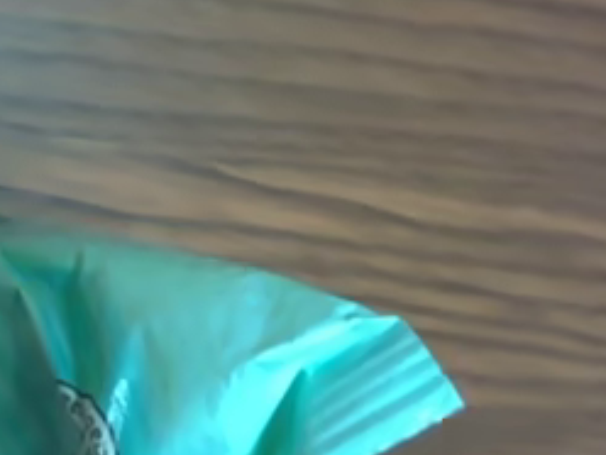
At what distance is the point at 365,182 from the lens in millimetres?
194

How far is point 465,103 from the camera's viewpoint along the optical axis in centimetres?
20.9

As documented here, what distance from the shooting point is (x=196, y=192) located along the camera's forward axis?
17.1cm

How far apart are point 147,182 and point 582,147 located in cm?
12.3

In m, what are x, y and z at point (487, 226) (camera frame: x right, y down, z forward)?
(0.045, 0.000, 0.215)

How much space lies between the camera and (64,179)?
15.5 centimetres

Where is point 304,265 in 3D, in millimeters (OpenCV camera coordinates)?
(-1, 9, 186)

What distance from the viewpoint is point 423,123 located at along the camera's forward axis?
20.2 cm

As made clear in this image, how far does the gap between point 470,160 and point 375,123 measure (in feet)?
0.097

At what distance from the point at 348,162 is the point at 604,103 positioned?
8.2cm

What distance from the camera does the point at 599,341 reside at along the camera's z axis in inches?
9.39

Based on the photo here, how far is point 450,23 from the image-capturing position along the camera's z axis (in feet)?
0.674

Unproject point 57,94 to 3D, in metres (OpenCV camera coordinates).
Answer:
(-0.049, -0.027, 0.154)

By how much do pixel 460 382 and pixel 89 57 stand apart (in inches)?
4.87

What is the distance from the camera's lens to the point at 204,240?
17.3 centimetres

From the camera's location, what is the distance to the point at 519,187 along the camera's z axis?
0.220 m
